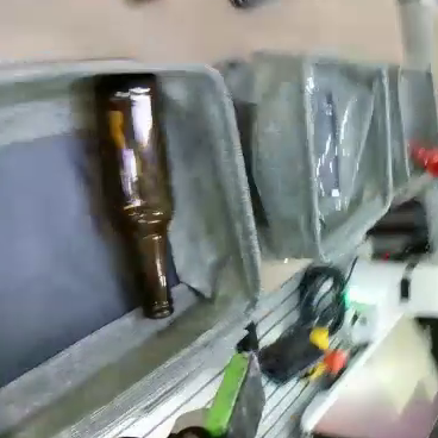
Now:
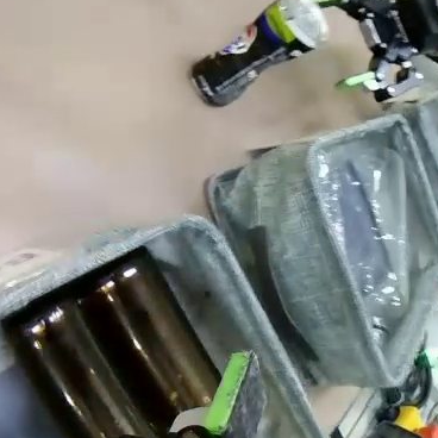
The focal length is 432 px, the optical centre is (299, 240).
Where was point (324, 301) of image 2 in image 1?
[286, 174]
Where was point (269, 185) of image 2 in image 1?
[267, 74]
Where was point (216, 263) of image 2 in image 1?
[218, 112]
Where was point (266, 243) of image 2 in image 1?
[252, 118]
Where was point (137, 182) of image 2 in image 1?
[168, 43]
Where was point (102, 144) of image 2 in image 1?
[152, 6]
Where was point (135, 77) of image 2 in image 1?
out of view
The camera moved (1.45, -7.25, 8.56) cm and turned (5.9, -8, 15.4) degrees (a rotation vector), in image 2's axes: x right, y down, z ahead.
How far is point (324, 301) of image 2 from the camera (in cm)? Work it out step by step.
Match in image 1: (286, 174)
Lens distortion: small
Corrected for the turn = (286, 174) rotated by (-5.9, 8, -15.4) degrees = (335, 216)
Parallax in y = 216 - 301 = -85 px
Pixels from centre = 216 - 240 = -24 px
Depth = (focal length * move down - pixels from centre * move ahead) / parallax = (432 * (-7.25) - (-24) * 8.56) / (-85) = (-3132 - (-205.44)) / (-85) = -2926.56 / (-85) = 34.4 cm
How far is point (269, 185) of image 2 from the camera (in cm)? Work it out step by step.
Match in image 1: (267, 74)
Lens distortion: too large to triangulate
Estimated depth ≈ 33.8 cm
